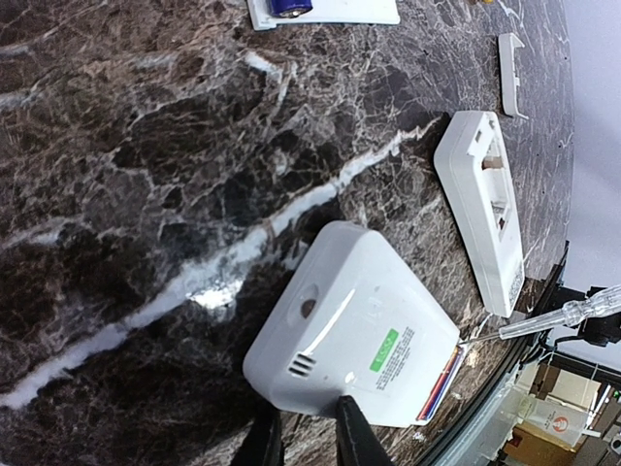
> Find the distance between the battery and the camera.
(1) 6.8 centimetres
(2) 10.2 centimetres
1
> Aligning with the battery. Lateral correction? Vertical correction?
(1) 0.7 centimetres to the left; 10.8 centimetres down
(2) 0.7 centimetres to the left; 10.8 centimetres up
2
